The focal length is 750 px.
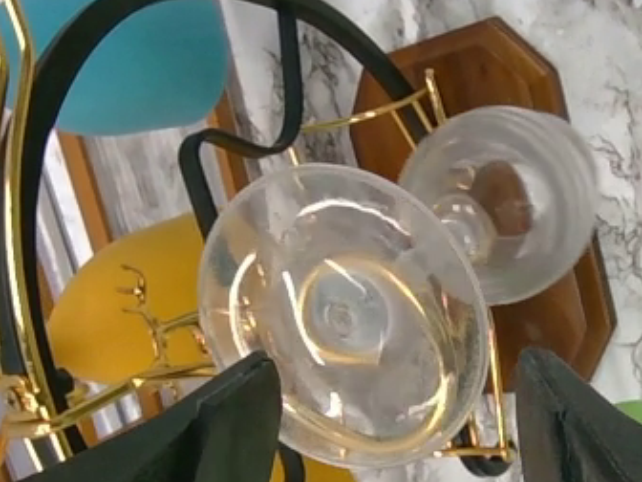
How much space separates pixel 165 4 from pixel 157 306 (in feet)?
0.467

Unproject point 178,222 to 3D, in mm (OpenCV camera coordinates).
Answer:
(-70, -9, 393)

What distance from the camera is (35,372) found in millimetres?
218

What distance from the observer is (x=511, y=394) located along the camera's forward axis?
456 mm

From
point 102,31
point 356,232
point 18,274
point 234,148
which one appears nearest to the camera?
point 356,232

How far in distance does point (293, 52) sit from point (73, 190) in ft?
1.188

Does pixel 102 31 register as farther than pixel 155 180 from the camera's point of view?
No

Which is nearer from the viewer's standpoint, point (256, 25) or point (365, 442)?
point (365, 442)

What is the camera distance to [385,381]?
16.3 centimetres

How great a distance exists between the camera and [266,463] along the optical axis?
137 millimetres

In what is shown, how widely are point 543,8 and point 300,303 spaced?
285 millimetres

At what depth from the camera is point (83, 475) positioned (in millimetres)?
89

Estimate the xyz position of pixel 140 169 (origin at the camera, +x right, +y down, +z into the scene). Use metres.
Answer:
(-0.139, -0.056, 0.619)

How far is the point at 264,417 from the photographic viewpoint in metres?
0.135

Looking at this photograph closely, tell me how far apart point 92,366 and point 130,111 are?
120 millimetres

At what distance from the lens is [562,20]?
1.251 ft

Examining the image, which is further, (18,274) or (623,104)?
(623,104)

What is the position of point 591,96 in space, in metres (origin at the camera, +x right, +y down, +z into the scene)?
(0.142, -0.076, 0.382)

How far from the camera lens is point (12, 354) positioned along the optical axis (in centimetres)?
21.9

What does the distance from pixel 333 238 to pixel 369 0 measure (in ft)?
1.064

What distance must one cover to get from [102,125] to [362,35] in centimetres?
13.3

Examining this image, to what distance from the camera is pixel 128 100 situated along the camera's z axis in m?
0.369

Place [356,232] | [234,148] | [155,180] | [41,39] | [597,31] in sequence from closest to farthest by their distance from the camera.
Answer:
[356,232], [234,148], [41,39], [597,31], [155,180]
